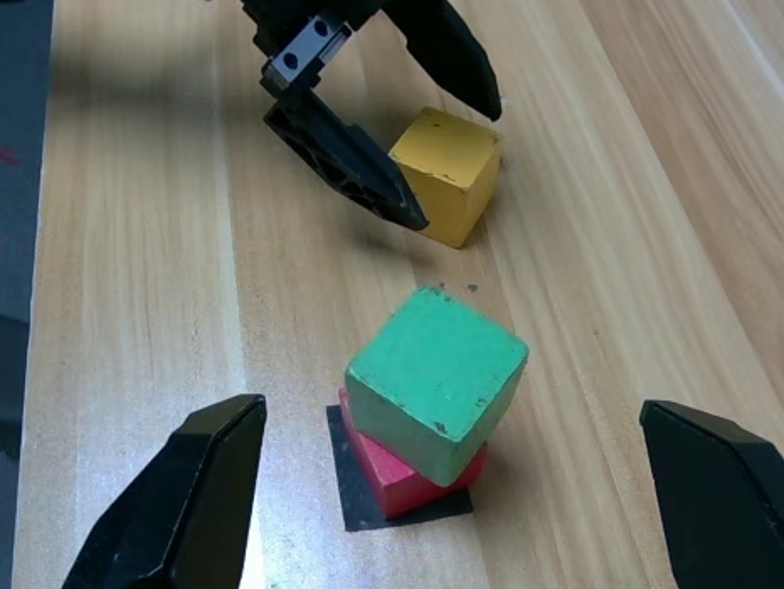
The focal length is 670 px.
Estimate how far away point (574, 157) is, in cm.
34.1
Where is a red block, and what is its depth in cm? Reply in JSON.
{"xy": [401, 490], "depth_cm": 22.7}
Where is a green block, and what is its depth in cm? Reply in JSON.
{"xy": [431, 387], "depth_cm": 19.0}
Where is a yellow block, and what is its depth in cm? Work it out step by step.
Position in the image: (446, 153)
Endpoints: (392, 149), (488, 198)
Span in the image = √((488 − 392)² + (198 − 149)²) = 108 px
Real span ≈ 5.0 cm
Distance from the camera = focal length × real span ÷ span in the image = 670 × 5.0 ÷ 108 = 31.0 cm
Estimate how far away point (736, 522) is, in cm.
9.7
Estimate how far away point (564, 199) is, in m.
0.327
